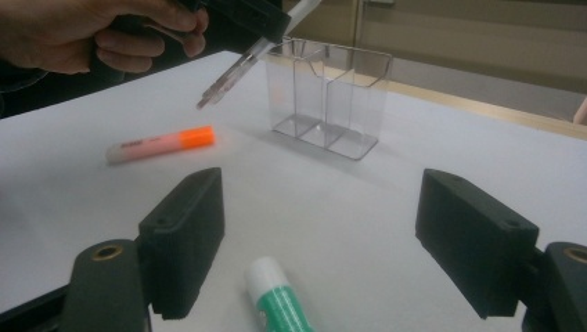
what is distance of point [564, 237] to the camera
[A] 8.1 cm
[B] 11.7 cm
[C] 16.8 cm
[D] 24.2 cm
Answer: [D] 24.2 cm
what is distance of point [182, 165] to the camera
[A] 70.9 cm
[B] 33.3 cm
Answer: [B] 33.3 cm
what is distance of point [251, 191] to the camera
[A] 29.6 cm
[B] 20.0 cm
Answer: [A] 29.6 cm
what is distance of point [273, 246] to the camera
[A] 14.4 cm
[B] 24.2 cm
[C] 5.1 cm
[D] 8.5 cm
Answer: [B] 24.2 cm
